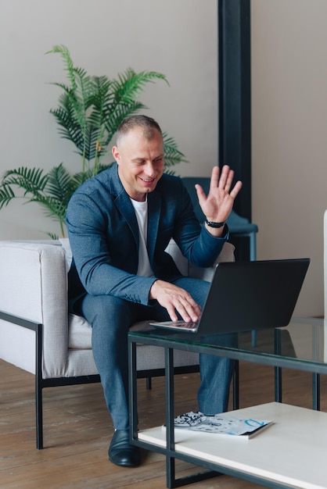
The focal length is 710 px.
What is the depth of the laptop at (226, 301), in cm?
174.8
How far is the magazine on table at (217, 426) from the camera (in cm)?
180.9
